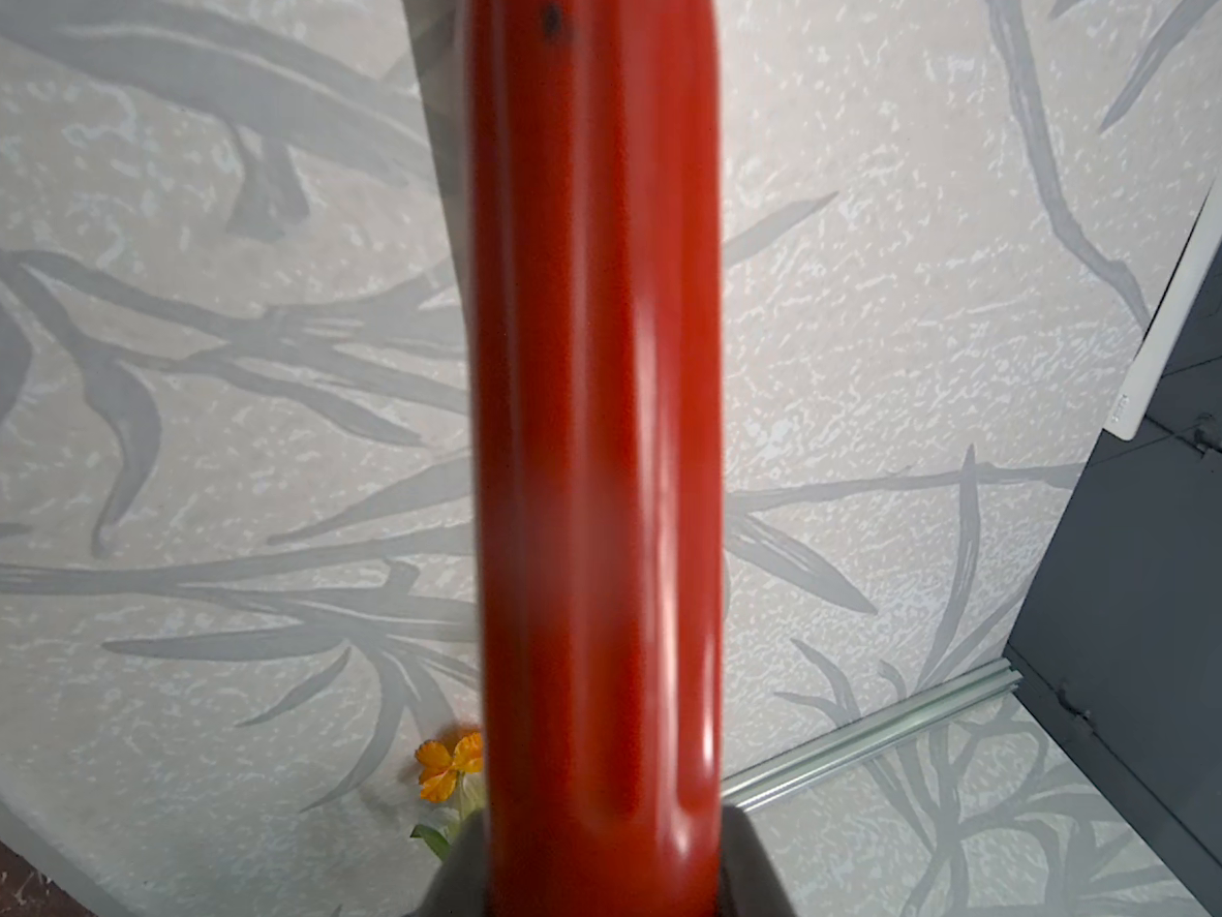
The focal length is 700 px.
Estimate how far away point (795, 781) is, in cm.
82.4
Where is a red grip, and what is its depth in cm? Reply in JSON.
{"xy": [593, 370], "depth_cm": 6.0}
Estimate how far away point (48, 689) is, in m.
0.430
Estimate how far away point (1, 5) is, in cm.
26.2
